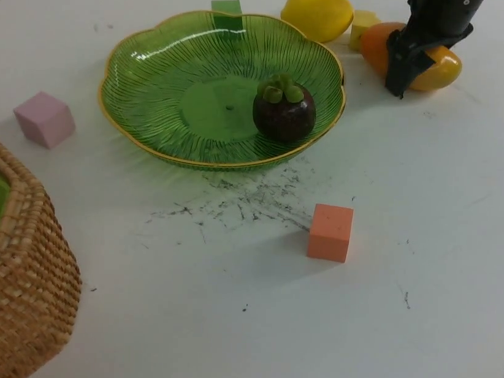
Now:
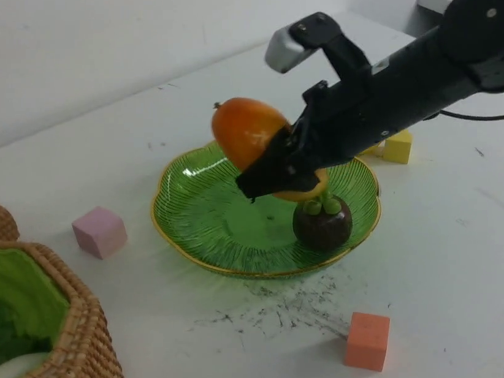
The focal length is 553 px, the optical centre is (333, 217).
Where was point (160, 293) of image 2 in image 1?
[113, 184]
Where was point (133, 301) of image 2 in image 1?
[85, 193]
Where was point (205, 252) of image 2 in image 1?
[159, 142]
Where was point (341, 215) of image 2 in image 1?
[303, 105]
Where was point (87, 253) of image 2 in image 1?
[33, 143]
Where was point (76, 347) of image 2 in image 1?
[20, 232]
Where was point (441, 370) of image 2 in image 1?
[403, 261]
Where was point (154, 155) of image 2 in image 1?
[101, 39]
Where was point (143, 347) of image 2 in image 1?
[98, 238]
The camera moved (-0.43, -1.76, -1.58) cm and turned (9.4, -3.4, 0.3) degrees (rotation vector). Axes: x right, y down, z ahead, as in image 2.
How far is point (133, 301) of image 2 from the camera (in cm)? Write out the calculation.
Match in image 1: (85, 193)
Lens distortion: small
With the camera's turn undone = (85, 193) rotated by (-9.4, 3.4, -0.3) degrees = (122, 285)
Parallax in y = 285 - 301 = -16 px
Pixels from centre = 285 - 217 = 68 px
Depth = (focal length * move down - pixels from centre * move ahead) / parallax = (553 * (-1.76) - 68 * (-1.58)) / (-16) = (-973.28 - (-107.44)) / (-16) = -865.84 / (-16) = 54.1 cm
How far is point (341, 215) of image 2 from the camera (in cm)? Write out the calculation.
Match in image 1: (303, 105)
Lens distortion: small
With the camera's turn undone = (303, 105) rotated by (-9.4, 3.4, -0.3) degrees = (336, 197)
Parallax in y = 197 - 215 = -18 px
Pixels from centre = 197 - 217 = -20 px
Depth = (focal length * move down - pixels from centre * move ahead) / parallax = (553 * (-1.76) - (-20) * (-1.58)) / (-18) = (-973.28 - 31.6) / (-18) = -1004.88 / (-18) = 55.8 cm
